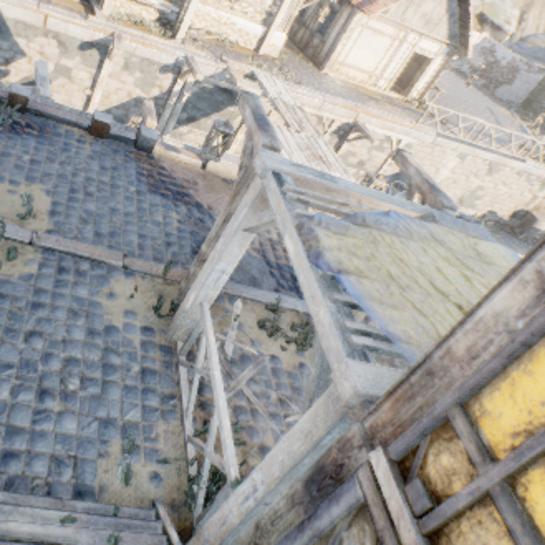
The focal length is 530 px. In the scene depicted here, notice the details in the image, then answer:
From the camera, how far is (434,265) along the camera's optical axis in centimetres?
552

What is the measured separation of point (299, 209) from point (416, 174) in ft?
11.2

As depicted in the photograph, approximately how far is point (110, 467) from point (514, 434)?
424cm

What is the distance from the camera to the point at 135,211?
9.06 meters

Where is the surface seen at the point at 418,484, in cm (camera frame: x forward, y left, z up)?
(313, -70, -106)

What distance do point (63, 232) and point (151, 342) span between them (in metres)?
2.24

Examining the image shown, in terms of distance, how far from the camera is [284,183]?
5.66 metres

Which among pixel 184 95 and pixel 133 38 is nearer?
pixel 133 38

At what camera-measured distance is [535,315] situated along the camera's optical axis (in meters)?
2.75

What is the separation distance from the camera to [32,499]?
16.4 feet

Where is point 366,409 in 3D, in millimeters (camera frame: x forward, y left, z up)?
(3774, -558, -848)

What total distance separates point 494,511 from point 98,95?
16.0 metres

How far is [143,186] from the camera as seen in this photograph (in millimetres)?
9747

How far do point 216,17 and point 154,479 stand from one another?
17.9 metres

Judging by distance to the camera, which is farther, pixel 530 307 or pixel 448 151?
pixel 448 151

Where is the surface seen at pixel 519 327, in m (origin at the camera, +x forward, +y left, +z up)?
(2.85, -1.13, -0.22)

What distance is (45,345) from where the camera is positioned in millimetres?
6243

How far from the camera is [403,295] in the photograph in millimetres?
4776

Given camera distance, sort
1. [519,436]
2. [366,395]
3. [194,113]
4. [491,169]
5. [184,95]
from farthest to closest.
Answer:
1. [491,169]
2. [194,113]
3. [184,95]
4. [366,395]
5. [519,436]

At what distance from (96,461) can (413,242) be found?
3.97 metres

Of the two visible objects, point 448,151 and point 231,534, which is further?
point 448,151

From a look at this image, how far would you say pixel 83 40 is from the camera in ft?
47.7

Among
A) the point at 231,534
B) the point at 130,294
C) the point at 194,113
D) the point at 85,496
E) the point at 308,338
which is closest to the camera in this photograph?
the point at 231,534
